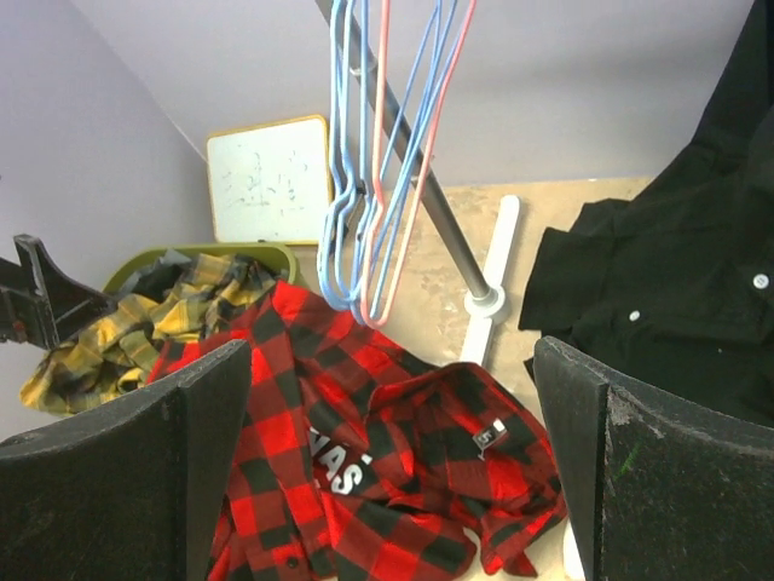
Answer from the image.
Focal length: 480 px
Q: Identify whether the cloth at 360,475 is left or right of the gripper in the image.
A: left
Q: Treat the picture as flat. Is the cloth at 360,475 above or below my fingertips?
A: below
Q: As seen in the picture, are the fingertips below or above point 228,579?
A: above
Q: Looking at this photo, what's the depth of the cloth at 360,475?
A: about 507 mm
